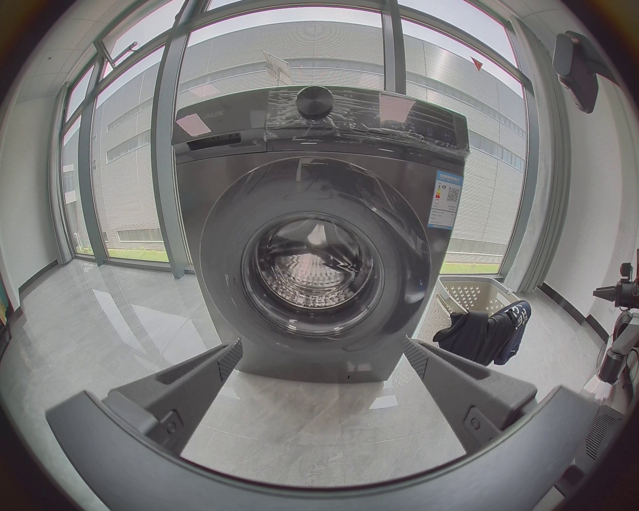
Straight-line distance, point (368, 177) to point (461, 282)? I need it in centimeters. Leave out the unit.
72.4
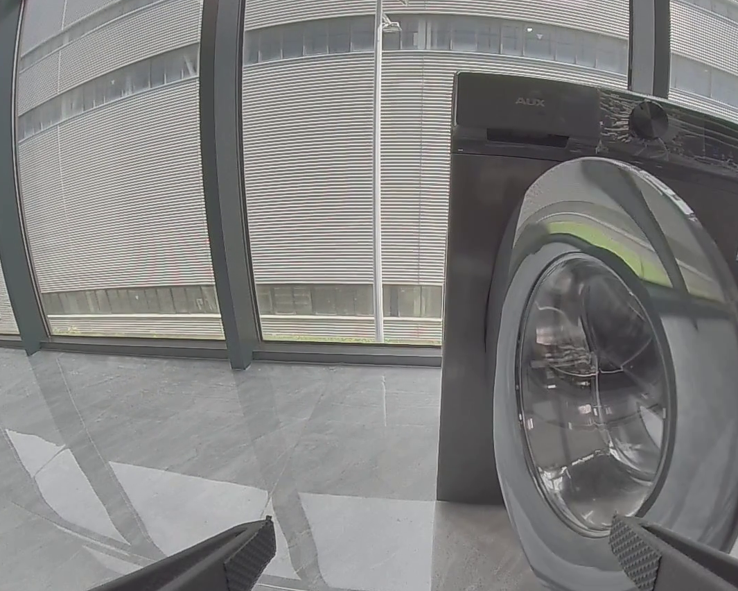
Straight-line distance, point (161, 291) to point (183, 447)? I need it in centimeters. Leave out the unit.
85.0
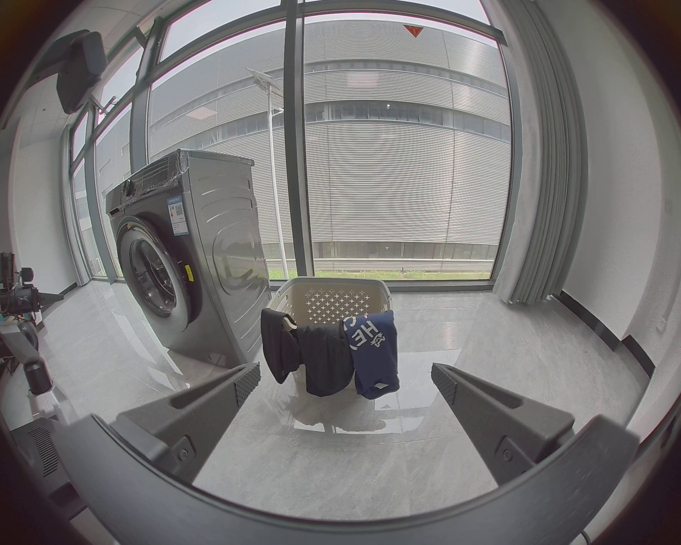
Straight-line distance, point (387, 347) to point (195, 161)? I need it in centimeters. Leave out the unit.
73.6
